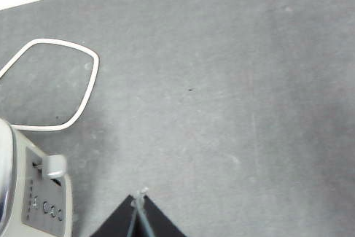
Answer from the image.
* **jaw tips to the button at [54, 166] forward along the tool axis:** 20.2cm
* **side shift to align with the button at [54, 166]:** 9.3cm to the left
